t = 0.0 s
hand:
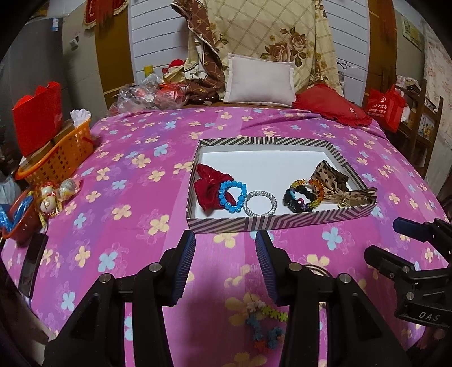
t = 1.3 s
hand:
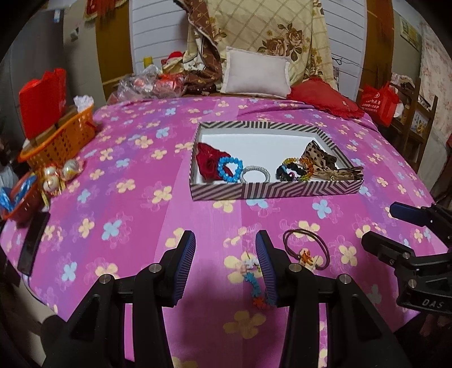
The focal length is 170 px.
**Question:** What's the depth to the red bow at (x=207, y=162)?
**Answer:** 11.4 inches

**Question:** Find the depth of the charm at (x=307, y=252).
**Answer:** 8.0 inches

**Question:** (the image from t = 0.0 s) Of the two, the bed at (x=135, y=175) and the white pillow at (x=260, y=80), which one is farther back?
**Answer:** the white pillow

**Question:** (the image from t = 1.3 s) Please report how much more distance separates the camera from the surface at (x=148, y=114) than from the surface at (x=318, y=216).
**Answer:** 12.7 inches

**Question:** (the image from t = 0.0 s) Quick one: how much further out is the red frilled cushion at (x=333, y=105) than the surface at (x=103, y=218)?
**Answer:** 14.5 inches

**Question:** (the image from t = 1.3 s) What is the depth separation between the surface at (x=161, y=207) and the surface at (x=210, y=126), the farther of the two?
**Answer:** 5.8 inches

